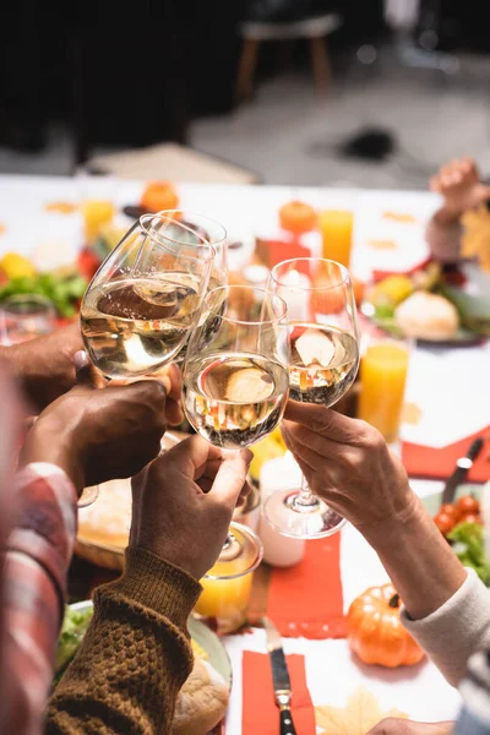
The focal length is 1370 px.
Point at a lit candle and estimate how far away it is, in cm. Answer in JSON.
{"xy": [268, 534], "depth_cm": 138.4}
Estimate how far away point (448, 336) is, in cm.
183.9
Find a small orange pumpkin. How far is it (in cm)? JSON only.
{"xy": [381, 630], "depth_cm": 126.8}
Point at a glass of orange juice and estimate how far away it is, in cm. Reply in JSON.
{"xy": [230, 581], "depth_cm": 129.7}
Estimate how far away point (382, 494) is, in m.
1.220
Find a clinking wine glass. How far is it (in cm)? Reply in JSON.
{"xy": [237, 388], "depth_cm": 111.8}
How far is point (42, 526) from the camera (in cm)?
97.2
